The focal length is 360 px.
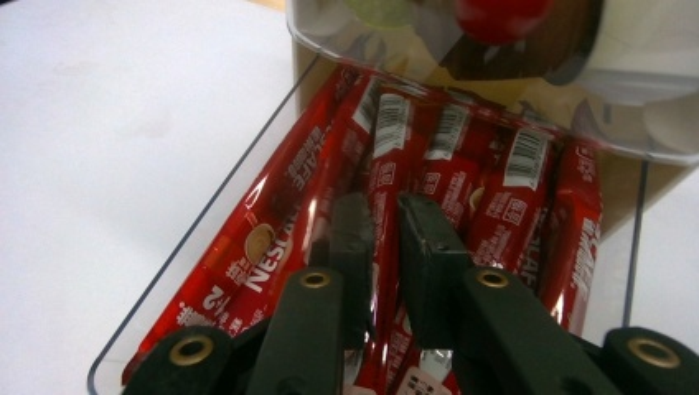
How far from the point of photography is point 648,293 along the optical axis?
18.3 cm

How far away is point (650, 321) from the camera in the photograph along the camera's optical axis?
174 millimetres

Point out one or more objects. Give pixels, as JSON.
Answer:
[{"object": "clear tray", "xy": [205, 247]}]

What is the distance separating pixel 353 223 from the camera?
86 millimetres

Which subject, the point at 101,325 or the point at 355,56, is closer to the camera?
the point at 355,56

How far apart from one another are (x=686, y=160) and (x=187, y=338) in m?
0.119

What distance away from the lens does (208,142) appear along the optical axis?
0.759ft

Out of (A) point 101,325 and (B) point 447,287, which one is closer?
(B) point 447,287

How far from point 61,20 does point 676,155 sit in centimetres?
42.3

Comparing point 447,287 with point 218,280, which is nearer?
point 447,287

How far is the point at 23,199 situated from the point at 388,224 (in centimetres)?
21.5

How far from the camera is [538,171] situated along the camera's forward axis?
13.1 centimetres

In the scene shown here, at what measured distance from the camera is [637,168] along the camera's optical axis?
0.376 ft

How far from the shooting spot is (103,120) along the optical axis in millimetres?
237

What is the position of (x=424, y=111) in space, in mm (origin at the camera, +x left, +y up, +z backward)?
(-30, 35, -144)

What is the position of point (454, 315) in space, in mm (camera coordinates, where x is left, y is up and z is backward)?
(-22, -24, -74)

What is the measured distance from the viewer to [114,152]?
0.221 m
